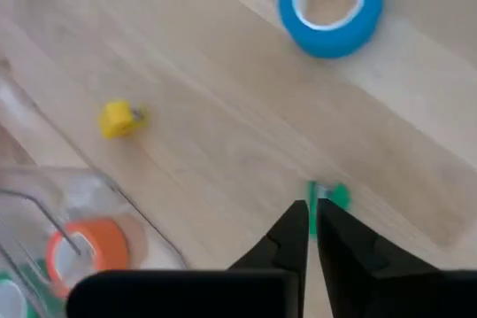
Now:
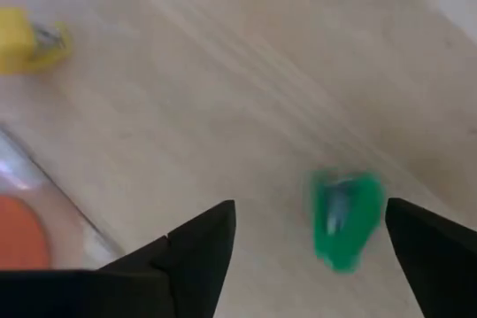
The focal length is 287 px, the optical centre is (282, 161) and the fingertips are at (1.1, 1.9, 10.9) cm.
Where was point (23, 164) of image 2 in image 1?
[114, 195]
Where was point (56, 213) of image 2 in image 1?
[135, 228]
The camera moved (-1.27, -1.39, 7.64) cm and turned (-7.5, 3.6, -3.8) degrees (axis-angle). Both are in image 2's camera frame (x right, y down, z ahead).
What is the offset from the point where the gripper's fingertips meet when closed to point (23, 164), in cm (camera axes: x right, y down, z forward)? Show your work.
In image 1: (114, 195)
Lens distortion: small
Corrected for the turn = (114, 195) rotated by (7.5, -3.6, 3.8) degrees = (89, 146)
Shift in x = 89 - 23 = 66 px
Pixels from centre = 89 - 282 = -193 px
Depth = (focal length * move right - pixels from centre * move ahead) / shift = (287 * (-1.27) - (-193) * 7.64) / 66 = (-364.49 - (-1474.52)) / 66 = 1110.03 / 66 = 16.8 cm
Right of the camera: about -15.4 cm
Down from the camera: about 0.2 cm
Offset = (right, down, depth) - fingertips = (-15.4, 0.2, 16.8) - (1.1, 1.9, 10.9) = (-16.5, -1.7, 5.9) cm
Between the fingers? no
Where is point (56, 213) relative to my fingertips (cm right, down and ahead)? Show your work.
In image 1: (135, 228)
Lens distortion: small
Corrected for the turn = (135, 228) rotated by (7.5, -3.6, 3.8) degrees = (112, 180)
Shift in x = 112 - 56 = 56 px
Pixels from centre = 112 - 282 = -170 px
Depth = (focal length * move right - pixels from centre * move ahead) / shift = (287 * (-1.27) - (-170) * 7.64) / 56 = (-364.49 - (-1298.8)) / 56 = 934.31 / 56 = 16.7 cm
Right of the camera: about -13.4 cm
Down from the camera: about 3.1 cm
Offset = (right, down, depth) - fingertips = (-13.4, 3.1, 16.7) - (1.1, 1.9, 10.9) = (-14.5, 1.2, 5.8) cm
Between the fingers? no
